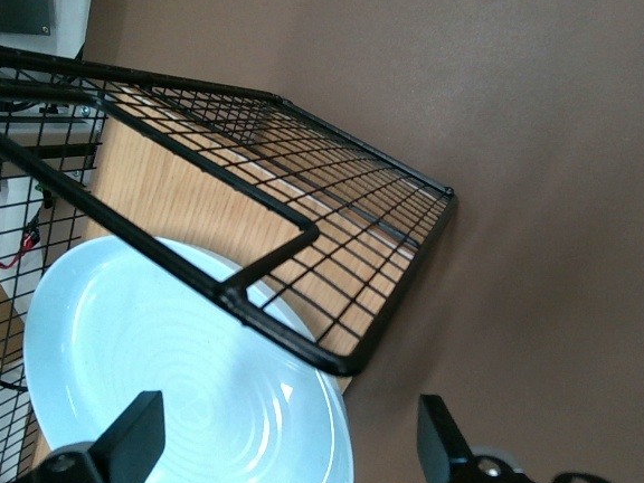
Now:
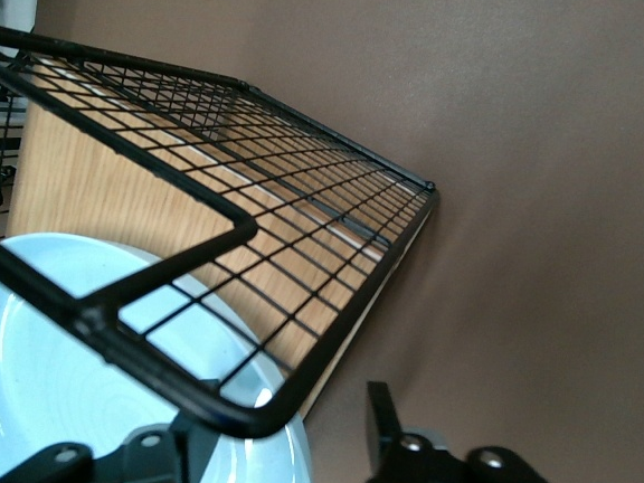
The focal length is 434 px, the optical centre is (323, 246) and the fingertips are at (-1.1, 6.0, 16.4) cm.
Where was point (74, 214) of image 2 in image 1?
[144, 217]
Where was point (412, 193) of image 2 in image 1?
[433, 199]
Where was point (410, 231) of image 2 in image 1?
[435, 234]
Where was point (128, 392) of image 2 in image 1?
[185, 372]
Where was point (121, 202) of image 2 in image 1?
[186, 208]
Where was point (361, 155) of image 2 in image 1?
[386, 164]
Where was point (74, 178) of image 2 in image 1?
[145, 187]
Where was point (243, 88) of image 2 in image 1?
[277, 102]
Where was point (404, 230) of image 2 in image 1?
[429, 233]
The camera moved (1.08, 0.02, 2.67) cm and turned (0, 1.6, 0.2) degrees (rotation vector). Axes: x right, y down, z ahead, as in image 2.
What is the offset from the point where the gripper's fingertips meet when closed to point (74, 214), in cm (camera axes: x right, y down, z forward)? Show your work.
In image 1: (144, 217)
Lens distortion: small
Corrected for the turn = (144, 217) rotated by (0, -1.6, -0.2) degrees = (130, 217)
Parallax in x = 130 - 74 = 56 px
Pixels from centre = 130 - 323 = -193 px
Depth = (focal length * move right - pixels from centre * move ahead) / parallax = (434 * 1.08 - (-193) * 2.67) / 56 = (468.72 - (-515.31)) / 56 = 984.03 / 56 = 17.6 cm
Right of the camera = (x - centre x) * depth / focal length = (74 - 323) * 17.6 / 434 = -10.1 cm
Down from the camera = (y - centre y) * depth / focal length = (214 - 246) * 17.6 / 434 = -1.3 cm
From the fingertips = (right, down, depth) - fingertips = (-10.1, -1.3, 17.6) - (-1.1, 6.0, 16.4) = (-9.0, -7.3, 1.2) cm
Between the fingers? no
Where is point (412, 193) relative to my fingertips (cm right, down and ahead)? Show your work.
In image 1: (433, 199)
Lens distortion: small
Corrected for the turn = (433, 199) rotated by (0, -1.6, -0.2) degrees = (420, 199)
Parallax in x = 420 - 412 = 8 px, too small to triangulate
Depth: about 24.8 cm
Right of the camera = (x - centre x) * depth / focal length = (412 - 323) * 24.8 / 434 = 5.1 cm
Down from the camera = (y - centre y) * depth / focal length = (193 - 246) * 24.8 / 434 = -3.0 cm
From the fingertips = (right, down, depth) - fingertips = (5.1, -3.0, 24.8) - (-1.1, 6.0, 16.4) = (6.2, -9.0, 8.4) cm
Between the fingers? no
